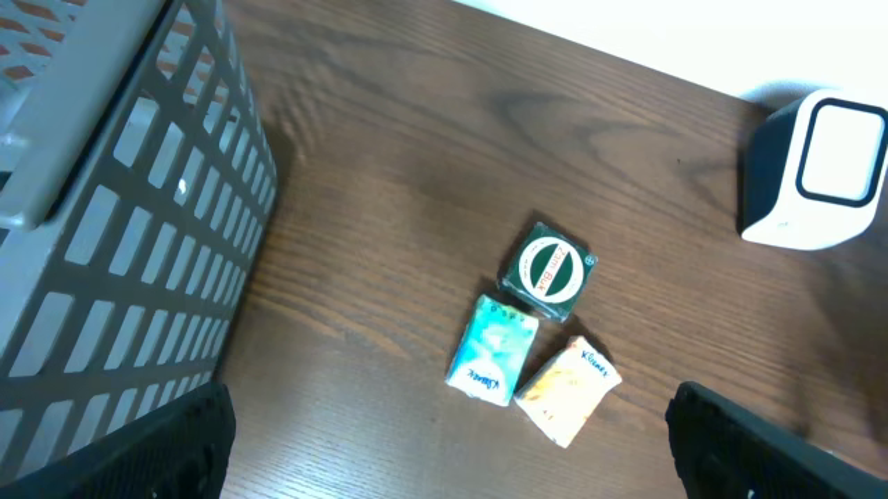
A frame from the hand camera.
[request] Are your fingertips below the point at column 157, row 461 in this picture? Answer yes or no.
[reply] no
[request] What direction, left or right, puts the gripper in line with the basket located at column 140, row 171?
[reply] left
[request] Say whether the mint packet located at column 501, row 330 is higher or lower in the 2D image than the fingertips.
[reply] higher
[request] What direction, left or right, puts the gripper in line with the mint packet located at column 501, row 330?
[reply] right
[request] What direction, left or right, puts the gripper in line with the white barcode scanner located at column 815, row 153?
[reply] right
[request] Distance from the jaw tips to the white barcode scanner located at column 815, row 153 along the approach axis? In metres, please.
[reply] 0.298m
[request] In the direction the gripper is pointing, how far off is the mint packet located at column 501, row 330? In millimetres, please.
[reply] 220mm
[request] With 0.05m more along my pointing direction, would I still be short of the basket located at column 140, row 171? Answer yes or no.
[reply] yes
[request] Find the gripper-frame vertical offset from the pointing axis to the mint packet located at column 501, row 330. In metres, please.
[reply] 0.141m down
